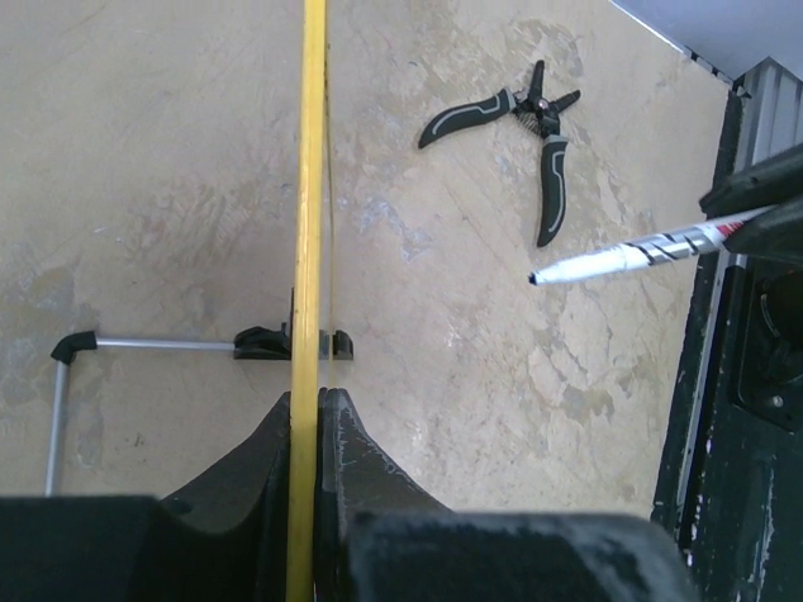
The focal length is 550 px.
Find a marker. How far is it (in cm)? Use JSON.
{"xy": [698, 240], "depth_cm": 17.0}
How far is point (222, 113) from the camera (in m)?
0.372
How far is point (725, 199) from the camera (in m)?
0.169
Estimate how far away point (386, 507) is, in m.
0.073
